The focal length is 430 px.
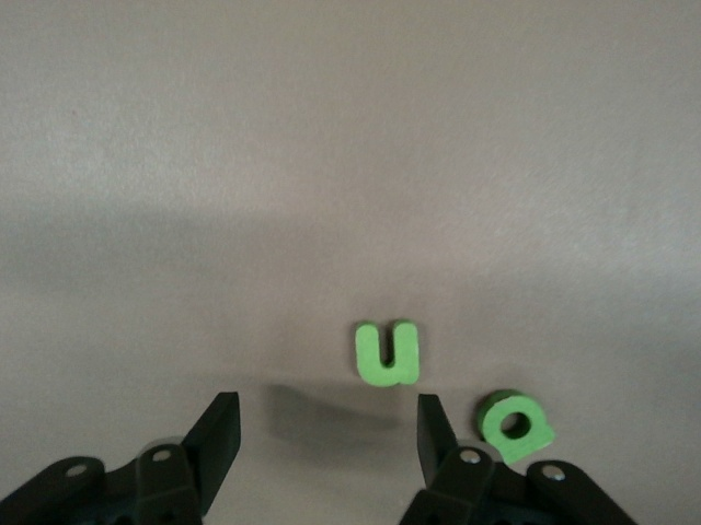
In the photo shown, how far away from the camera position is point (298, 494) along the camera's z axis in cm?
17.1

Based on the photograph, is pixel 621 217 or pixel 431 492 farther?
pixel 621 217

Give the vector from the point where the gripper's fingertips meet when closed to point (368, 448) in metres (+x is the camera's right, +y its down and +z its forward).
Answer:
(0.016, 0.010, 0.004)

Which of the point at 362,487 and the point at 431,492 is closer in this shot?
the point at 431,492

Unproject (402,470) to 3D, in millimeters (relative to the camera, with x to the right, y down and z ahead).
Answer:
(19, 81, 169)

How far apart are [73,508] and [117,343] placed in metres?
0.083

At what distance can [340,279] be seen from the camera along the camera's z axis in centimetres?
16.4

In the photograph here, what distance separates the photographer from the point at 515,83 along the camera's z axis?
156 millimetres

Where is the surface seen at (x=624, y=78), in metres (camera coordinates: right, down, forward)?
(0.100, -0.070, 0.155)

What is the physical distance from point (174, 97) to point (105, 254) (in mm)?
67

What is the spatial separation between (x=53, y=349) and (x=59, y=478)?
8.9 centimetres

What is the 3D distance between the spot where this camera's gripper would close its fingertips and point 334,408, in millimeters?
8

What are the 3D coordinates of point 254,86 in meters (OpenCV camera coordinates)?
(-0.038, -0.068, 0.160)

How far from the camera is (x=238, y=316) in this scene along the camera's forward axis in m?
0.167

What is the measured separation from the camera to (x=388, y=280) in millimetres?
164

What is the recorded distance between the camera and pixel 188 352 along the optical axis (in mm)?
169

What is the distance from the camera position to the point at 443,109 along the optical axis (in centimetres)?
15.8

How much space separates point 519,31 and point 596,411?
14.7cm

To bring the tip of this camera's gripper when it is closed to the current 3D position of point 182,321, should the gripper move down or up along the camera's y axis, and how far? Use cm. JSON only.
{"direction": "up", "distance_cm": 4.1}

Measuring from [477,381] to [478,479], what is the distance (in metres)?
0.066

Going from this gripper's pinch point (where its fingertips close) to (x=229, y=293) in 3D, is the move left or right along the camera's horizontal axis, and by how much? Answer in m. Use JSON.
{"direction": "left", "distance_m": 0.038}

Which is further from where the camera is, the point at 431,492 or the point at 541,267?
the point at 541,267

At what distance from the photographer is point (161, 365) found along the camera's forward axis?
6.67 inches

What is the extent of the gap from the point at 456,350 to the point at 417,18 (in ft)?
0.414

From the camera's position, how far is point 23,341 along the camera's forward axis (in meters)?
0.171
